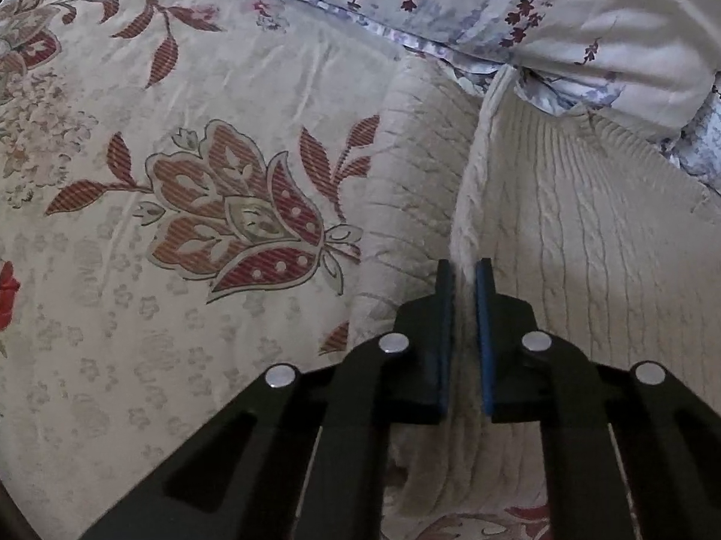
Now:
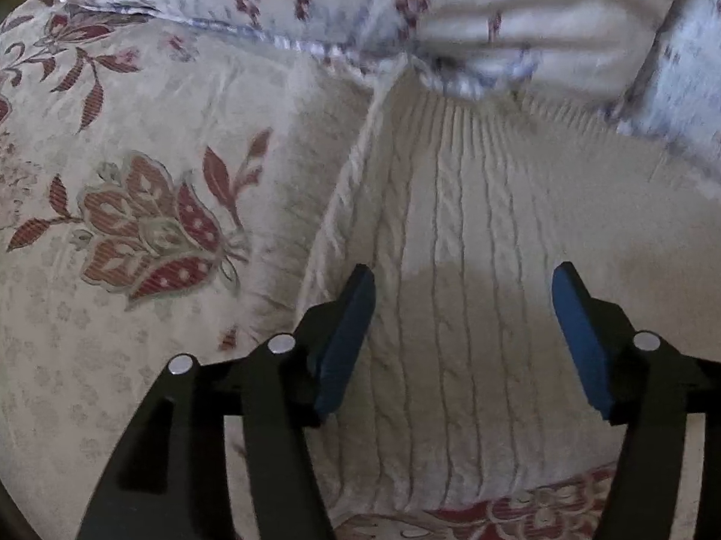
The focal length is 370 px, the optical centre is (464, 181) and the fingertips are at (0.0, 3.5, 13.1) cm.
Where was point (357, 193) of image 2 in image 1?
[484, 195]
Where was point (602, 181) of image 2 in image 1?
[657, 211]
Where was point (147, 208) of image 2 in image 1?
[235, 187]
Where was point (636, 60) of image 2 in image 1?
[698, 101]
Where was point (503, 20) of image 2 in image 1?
[600, 48]
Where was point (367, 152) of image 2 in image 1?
[488, 158]
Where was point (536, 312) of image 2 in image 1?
[617, 329]
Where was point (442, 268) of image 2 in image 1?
[549, 279]
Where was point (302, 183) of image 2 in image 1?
[419, 184]
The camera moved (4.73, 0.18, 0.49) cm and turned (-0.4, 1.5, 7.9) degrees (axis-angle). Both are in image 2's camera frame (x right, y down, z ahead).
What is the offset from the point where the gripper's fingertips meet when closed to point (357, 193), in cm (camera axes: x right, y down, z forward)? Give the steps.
In image 1: (484, 195)
Lens distortion: small
With the camera's turn undone = (484, 195) rotated by (0.4, -1.5, -7.9) degrees = (476, 190)
Disparity in x = 476 − 357 = 119 px
Pixels from centre = 476 − 464 = 12 px
Depth = (focal length × move right − pixels from centre × move ahead) / disparity = (370 × 4.73 − 12 × 0.49) / 119 = (1750.1 − 5.88) / 119 = 1744.22 / 119 = 14.7 cm
Right of the camera ≈ -4.4 cm
Down from the camera ≈ 0.5 cm
Offset = (right, down, depth) − fingertips = (-4.4, 0.5, 14.7) − (0.0, 3.5, 13.1) = (-4.4, -3.0, 1.6) cm
Would closing now pinch that exact spot? no
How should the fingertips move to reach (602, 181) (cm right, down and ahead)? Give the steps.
In image 1: (657, 211)
Lens distortion: too large to triangulate
Estimated depth ≈ 28.0 cm
Right of the camera ≈ 10.9 cm
Down from the camera ≈ 0.0 cm
Offset = (right, down, depth) − fingertips = (10.9, 0.0, 28.0) − (0.0, 3.5, 13.1) = (10.9, -3.5, 14.9) cm
Would closing now pinch that exact spot? no
